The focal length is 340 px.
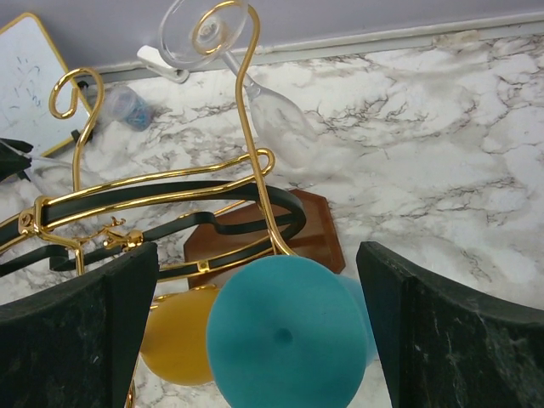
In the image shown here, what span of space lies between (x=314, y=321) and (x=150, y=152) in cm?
50.1

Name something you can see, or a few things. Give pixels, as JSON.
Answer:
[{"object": "teal glass", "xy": [285, 336]}]

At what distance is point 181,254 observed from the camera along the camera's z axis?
494 mm

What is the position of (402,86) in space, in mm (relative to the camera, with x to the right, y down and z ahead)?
(171, -158, 440)

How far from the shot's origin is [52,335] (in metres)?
0.07

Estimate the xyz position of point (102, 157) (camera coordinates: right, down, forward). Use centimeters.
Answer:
(-31.2, -8.7, 60.6)

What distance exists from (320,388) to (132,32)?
631mm

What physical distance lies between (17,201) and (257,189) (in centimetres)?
66.0

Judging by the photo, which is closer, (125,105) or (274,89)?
(274,89)

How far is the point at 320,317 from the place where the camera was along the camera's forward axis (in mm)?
142

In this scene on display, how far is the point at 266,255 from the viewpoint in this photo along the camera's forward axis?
40.1cm

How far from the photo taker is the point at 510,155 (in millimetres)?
374

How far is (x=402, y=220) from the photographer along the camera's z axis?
1.303ft

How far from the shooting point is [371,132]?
439 millimetres

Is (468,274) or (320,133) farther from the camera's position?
(320,133)

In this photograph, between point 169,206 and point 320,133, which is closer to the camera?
point 320,133

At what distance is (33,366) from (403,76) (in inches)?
18.96

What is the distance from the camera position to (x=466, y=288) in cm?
9.0
